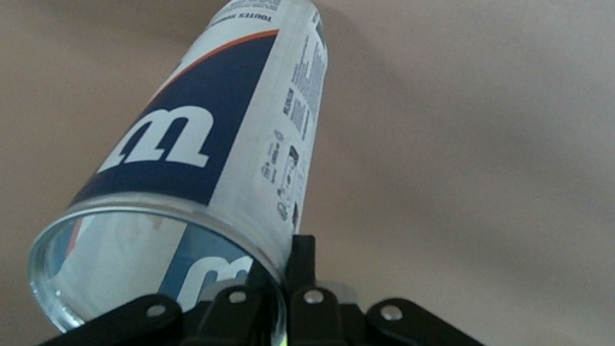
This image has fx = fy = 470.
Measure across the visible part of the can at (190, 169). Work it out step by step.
Physical size ≈ 6.5 cm
Edge pixels: (134, 124), (289, 248)
Apparent size = √((289 − 134)² + (248 − 124)²) = 198 px
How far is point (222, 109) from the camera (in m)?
0.15
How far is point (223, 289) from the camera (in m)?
0.12
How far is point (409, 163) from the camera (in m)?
0.41
